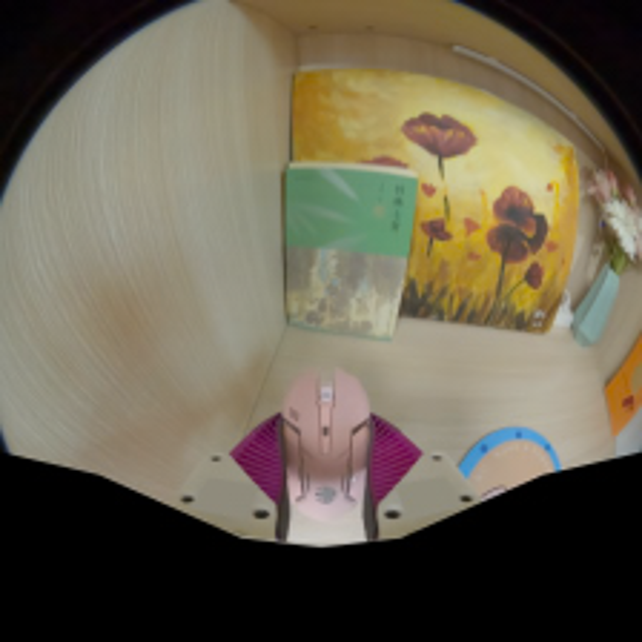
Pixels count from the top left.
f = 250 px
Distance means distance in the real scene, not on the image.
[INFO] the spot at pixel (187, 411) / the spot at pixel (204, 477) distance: 4.1 inches
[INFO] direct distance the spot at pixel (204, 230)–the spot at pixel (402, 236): 9.1 inches
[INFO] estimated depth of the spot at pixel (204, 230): 6.5 inches
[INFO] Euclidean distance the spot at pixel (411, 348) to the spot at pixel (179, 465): 13.0 inches
